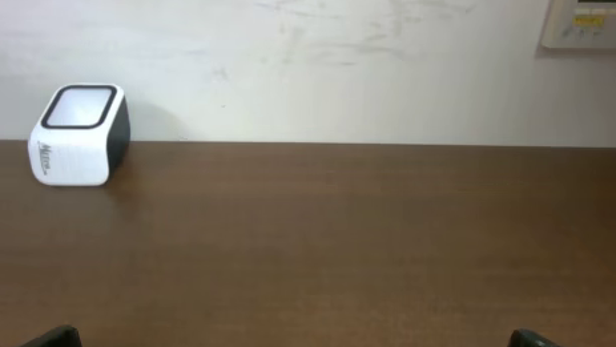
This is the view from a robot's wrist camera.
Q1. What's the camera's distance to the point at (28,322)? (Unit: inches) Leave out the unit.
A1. 12.3

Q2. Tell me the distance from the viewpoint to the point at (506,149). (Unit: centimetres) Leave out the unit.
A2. 64.2

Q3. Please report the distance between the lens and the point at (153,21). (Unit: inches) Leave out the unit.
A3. 21.9

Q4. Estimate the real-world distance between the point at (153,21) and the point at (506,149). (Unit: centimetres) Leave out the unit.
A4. 52.1

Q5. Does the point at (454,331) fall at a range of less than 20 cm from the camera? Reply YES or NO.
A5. NO.

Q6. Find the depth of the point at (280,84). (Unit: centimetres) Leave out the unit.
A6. 60.0

